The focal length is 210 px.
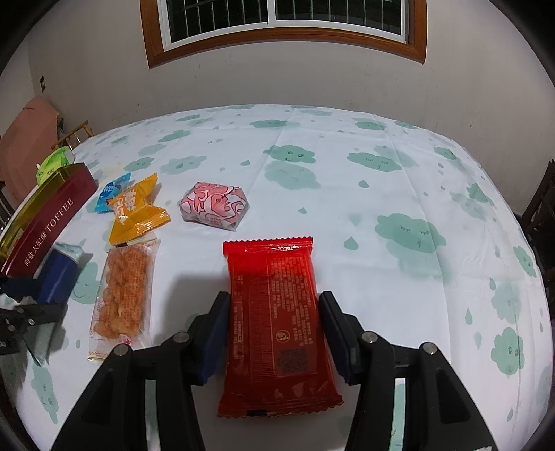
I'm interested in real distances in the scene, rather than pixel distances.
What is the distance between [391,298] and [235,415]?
0.379 feet

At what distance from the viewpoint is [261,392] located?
0.264 ft

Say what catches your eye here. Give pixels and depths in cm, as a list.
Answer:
- red packet [278,323]: 10.5 cm

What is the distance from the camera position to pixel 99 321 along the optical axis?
0.332ft

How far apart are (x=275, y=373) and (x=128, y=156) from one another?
1.350 ft

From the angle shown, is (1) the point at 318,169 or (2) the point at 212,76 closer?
(1) the point at 318,169

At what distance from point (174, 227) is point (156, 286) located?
2.30 inches

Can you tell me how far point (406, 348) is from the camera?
0.225ft

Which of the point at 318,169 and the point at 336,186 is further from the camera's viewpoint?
the point at 318,169

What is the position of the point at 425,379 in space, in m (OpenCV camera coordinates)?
(0.052, 0.048, 0.047)

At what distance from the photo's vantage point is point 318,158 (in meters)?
0.240

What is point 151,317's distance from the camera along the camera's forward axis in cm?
12.2

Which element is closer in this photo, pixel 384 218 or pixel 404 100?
pixel 384 218

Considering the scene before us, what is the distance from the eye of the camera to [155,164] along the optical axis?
265 mm

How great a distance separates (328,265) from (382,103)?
1.104 m

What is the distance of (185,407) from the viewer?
0.140 feet

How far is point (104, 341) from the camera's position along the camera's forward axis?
9.6 cm

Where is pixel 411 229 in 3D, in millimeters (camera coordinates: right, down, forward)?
(123, -10, 161)
